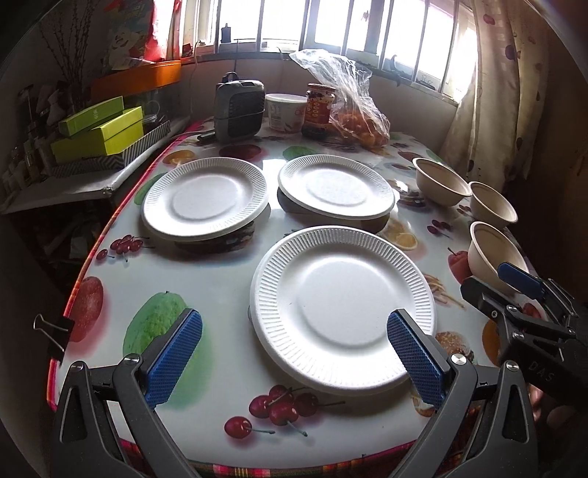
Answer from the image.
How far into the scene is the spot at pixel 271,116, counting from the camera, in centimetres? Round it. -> 50 cm.
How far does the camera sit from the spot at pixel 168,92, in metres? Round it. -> The spot at pixel 168,92 sits about 0.50 m away.
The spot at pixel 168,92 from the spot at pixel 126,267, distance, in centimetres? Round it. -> Around 61 cm, point to point.
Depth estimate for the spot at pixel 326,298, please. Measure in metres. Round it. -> It's 0.20 m away.
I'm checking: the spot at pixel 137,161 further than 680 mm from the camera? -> No
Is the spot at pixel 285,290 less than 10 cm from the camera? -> No
